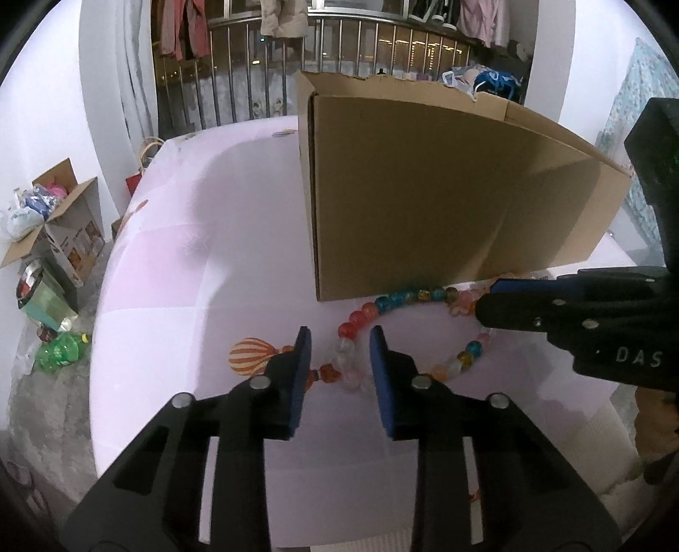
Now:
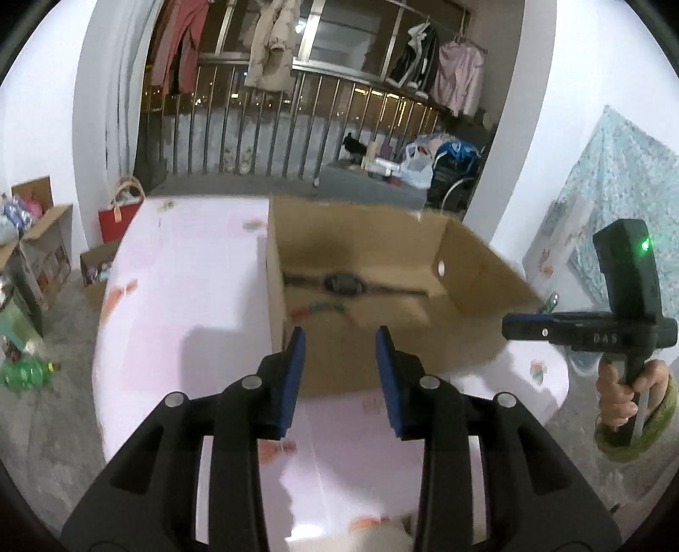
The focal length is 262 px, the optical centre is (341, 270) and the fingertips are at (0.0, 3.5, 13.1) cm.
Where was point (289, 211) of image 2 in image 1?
[322, 82]
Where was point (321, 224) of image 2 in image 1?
[362, 97]
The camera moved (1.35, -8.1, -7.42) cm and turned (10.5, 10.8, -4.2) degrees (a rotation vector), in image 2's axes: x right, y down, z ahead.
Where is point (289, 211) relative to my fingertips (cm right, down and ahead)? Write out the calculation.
Same point in image 1: (322, 82)
Lens distortion: too large to triangulate
Depth by eye ≈ 33.6 cm
Right of the camera ≈ -6.9 cm
Down from the camera ≈ -7.9 cm
From the fingertips = (right, down, depth) − fingertips = (-6.9, -7.9, 33.6) − (0.0, 3.5, 13.1) = (-6.9, -11.4, 20.5) cm
Would the fingertips close on that exact spot? no
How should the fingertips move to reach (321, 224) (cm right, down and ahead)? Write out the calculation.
Same point in image 1: (362, 97)
Lens distortion: too large to triangulate
Depth by eye ≈ 36.6 cm
Right of the camera = (x − centre x) × depth / focal length = (321 − 341) × 36.6 / 262 = -2.8 cm
Down from the camera = (y − centre y) × depth / focal length = (224 − 270) × 36.6 / 262 = -6.4 cm
From the fingertips = (right, down, depth) − fingertips = (-2.8, -6.4, 36.6) − (0.0, 3.5, 13.1) = (-2.8, -9.9, 23.5) cm
Would the fingertips close on that exact spot? no
